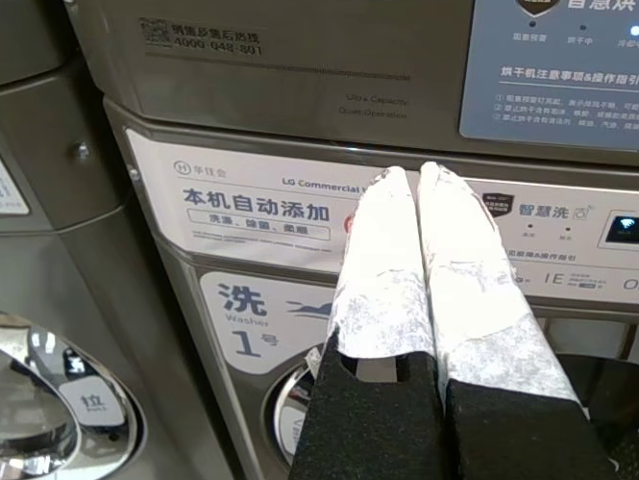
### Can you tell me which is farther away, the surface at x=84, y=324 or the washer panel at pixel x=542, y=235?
The surface at x=84, y=324

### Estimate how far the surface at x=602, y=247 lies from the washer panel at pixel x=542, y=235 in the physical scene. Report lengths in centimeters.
3.9 centimeters

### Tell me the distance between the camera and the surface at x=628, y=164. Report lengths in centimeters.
32.4 centimeters

